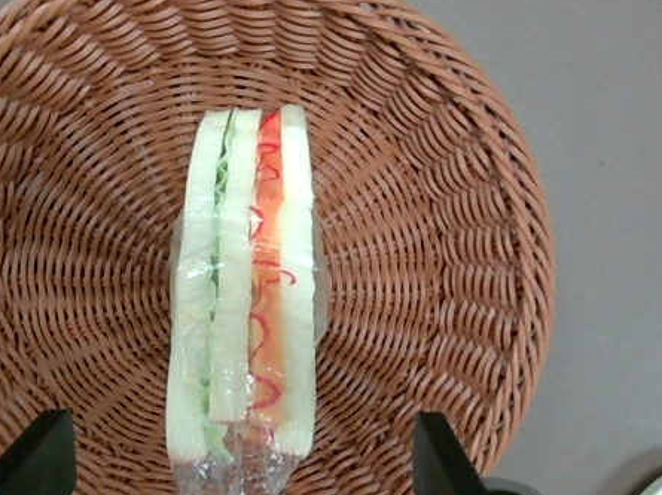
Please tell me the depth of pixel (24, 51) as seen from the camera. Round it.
23 cm.

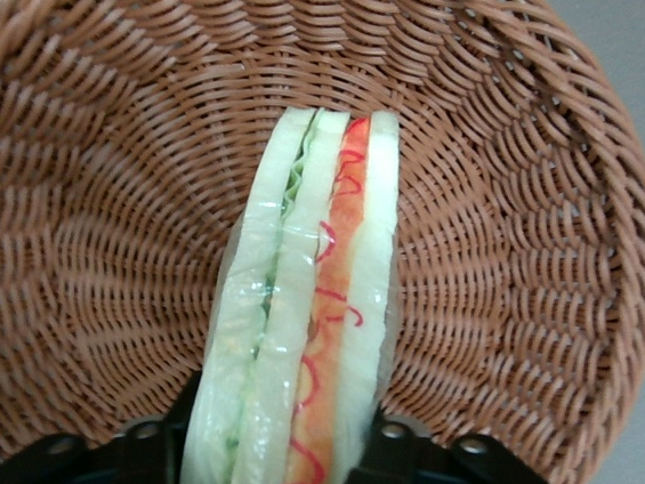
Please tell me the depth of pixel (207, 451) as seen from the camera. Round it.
11 cm.

